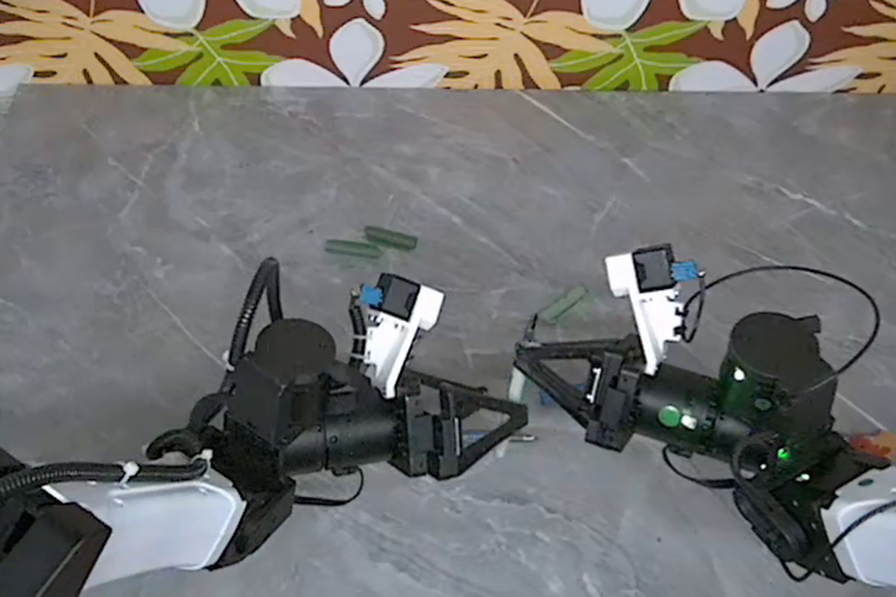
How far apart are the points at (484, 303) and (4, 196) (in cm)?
55.4
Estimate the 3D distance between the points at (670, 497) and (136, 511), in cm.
54.3
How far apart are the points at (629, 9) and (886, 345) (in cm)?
45.5
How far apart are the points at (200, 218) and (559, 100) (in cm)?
45.3
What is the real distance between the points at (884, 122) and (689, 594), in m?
0.650
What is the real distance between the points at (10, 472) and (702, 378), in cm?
47.5
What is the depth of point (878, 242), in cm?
110.6
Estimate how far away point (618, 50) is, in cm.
120.9
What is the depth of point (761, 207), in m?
1.134
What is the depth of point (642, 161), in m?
1.175
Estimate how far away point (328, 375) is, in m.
0.701
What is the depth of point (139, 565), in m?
0.582
